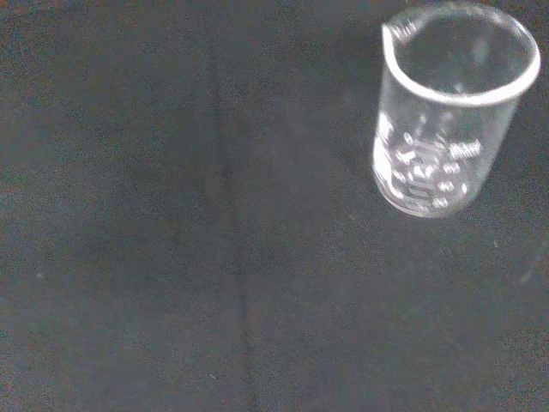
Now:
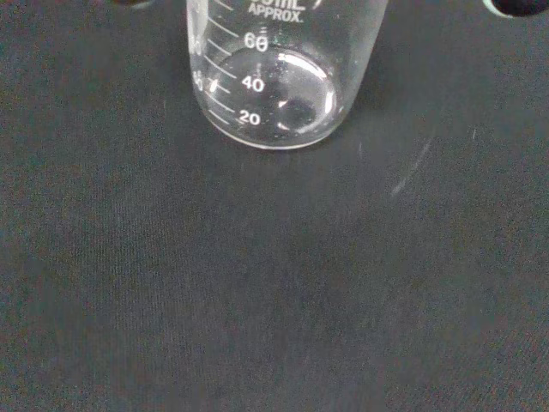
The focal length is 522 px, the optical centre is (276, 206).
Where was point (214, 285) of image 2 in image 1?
[405, 354]
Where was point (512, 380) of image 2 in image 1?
out of view
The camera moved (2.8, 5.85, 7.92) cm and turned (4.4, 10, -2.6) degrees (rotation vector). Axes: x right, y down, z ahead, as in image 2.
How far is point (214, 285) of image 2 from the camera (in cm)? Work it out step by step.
Match in image 1: (405, 354)
Lens distortion: small
Without the rotation = (405, 354) rotated by (-4.4, -10, 2.6) degrees = (306, 398)
Parallax in y = 398 - 285 = 113 px
Pixels from centre = 398 - 206 = 192 px
Depth = (focal length * move down - pixels from centre * move ahead) / parallax = (522 * 5.85 - 192 * 7.92) / 113 = (3053.7 - 1520.64) / 113 = 1533.06 / 113 = 13.6 cm
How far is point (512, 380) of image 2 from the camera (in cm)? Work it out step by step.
Match in image 1: out of view, so can't triangulate
Depth by eye ~ 12.9 cm
